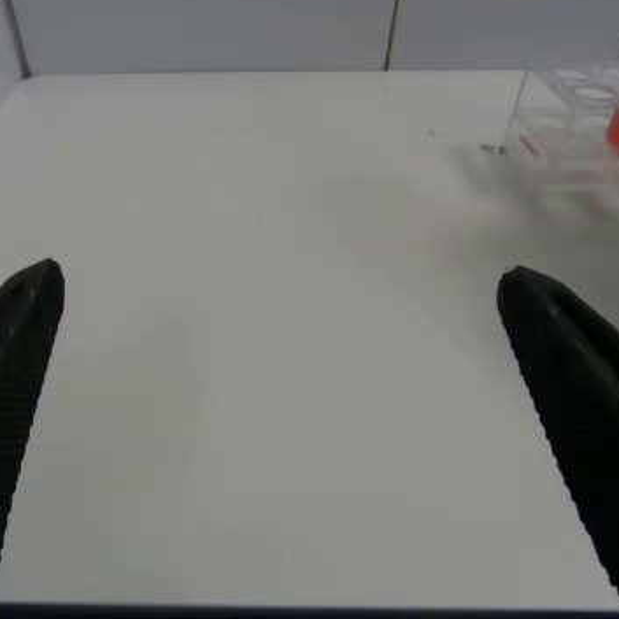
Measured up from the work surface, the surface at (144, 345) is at 0 millimetres.
